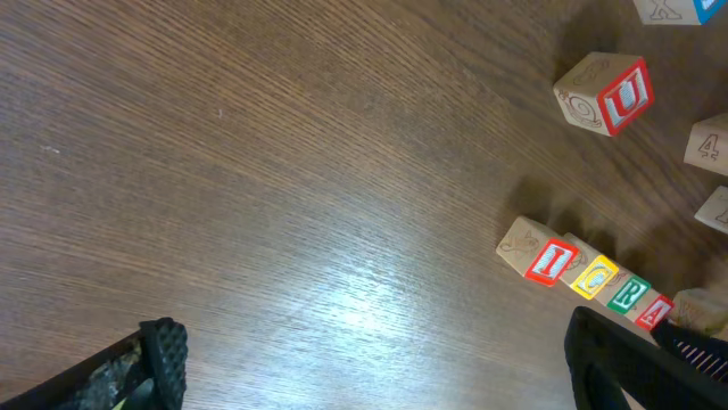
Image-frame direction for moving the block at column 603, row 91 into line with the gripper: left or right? Left
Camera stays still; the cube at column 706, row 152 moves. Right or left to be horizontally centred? Left
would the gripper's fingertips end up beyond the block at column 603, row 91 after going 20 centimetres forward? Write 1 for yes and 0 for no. 1
